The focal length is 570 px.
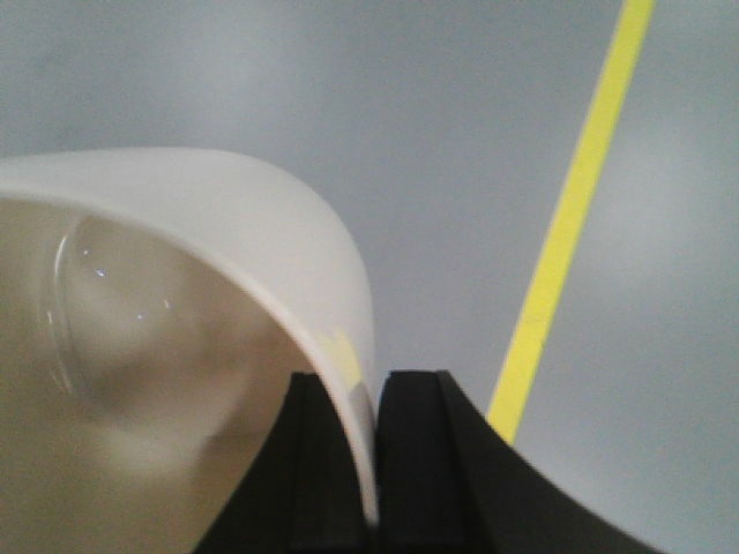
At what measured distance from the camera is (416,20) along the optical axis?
1360mm

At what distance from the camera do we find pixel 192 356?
0.185 m

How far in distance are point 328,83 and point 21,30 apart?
2.530 feet

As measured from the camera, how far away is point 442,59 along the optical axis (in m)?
1.327

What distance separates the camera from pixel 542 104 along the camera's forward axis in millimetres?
1284

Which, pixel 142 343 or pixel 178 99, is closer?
pixel 142 343

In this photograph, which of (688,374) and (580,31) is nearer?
(688,374)

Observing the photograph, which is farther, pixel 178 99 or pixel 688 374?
pixel 178 99

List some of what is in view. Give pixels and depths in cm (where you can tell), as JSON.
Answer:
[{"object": "grey floor", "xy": [439, 104], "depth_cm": 129.5}, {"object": "smooth glossy off-white plastic bin", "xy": [196, 254]}]

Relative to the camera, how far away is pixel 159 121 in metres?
1.311

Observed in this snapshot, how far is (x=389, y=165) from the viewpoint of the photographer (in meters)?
1.258

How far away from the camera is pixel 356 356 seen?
106 millimetres

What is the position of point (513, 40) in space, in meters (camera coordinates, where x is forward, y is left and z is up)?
(1.332, -0.335, 0.505)

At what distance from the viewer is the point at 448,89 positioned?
1304 millimetres

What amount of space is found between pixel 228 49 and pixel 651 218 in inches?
40.25

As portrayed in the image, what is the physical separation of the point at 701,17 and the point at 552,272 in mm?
719

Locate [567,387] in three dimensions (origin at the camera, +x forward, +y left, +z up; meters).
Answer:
(1.110, -0.384, -0.250)

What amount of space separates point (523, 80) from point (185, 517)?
50.96 inches
